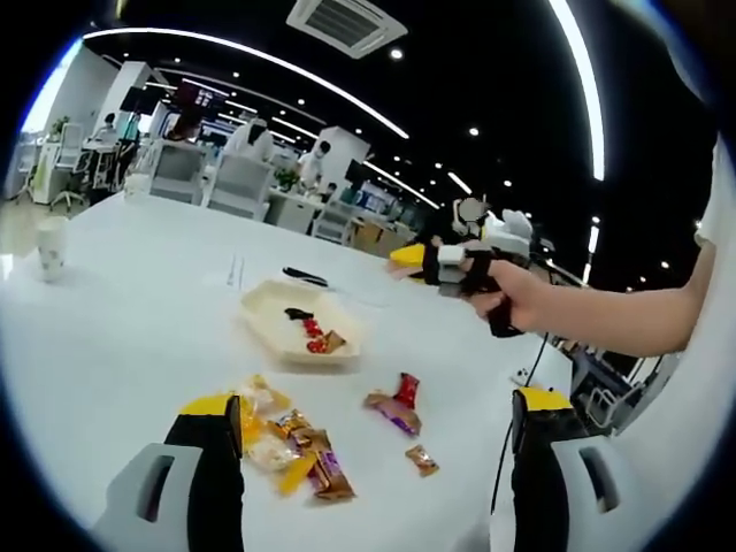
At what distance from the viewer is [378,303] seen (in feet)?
2.234

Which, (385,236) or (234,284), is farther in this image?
(385,236)

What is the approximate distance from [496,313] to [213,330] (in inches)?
14.47

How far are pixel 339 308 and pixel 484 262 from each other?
11.25 inches

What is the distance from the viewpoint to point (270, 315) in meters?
0.372

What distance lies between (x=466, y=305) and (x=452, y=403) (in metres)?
0.932

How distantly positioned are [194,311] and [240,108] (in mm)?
6641

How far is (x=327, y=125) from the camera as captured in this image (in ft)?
16.157

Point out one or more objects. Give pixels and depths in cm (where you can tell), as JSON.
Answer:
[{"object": "container", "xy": [301, 322], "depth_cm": 40.1}, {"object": "red-and-purple wrapped candy", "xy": [398, 405], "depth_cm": 29.7}, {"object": "paper cup", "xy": [50, 247]}, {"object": "white table", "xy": [127, 334]}]

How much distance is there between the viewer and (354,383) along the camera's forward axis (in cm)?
32.6

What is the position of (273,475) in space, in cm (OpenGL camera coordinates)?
(-8.7, -16.9, -14.9)

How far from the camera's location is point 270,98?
12.817 feet

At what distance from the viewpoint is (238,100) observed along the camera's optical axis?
3969 millimetres

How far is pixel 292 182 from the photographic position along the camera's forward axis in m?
2.864

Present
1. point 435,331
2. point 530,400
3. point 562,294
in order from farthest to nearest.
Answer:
point 435,331, point 562,294, point 530,400

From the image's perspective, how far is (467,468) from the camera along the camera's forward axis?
23.2cm

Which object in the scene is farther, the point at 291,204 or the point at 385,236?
the point at 385,236

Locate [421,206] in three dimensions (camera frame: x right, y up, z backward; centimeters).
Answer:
(111.2, 171.1, -529.7)
